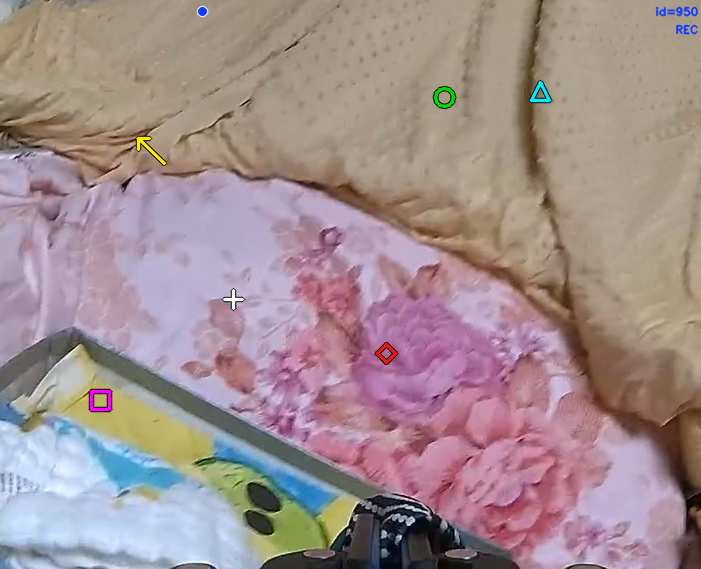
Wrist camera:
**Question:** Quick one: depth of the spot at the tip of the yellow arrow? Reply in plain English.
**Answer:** About 536 mm from the camera.

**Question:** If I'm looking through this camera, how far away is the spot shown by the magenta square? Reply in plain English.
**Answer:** 325 mm, roughly.

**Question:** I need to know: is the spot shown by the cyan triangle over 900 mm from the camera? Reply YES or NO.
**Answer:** NO

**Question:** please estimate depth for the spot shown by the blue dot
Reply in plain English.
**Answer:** It's about 700 mm away.

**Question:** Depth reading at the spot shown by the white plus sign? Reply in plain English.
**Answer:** Roughly 425 mm from the viewpoint.

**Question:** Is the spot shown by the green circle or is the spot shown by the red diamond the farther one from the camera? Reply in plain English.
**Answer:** The spot shown by the green circle is further.

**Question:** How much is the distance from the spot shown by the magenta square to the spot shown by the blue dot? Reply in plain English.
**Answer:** Straight line: 580 mm.

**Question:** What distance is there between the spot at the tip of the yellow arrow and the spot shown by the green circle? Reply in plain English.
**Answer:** Roughly 324 mm.

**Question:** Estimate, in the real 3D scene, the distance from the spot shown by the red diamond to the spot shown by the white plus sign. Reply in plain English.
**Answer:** Somewhere around 127 mm.

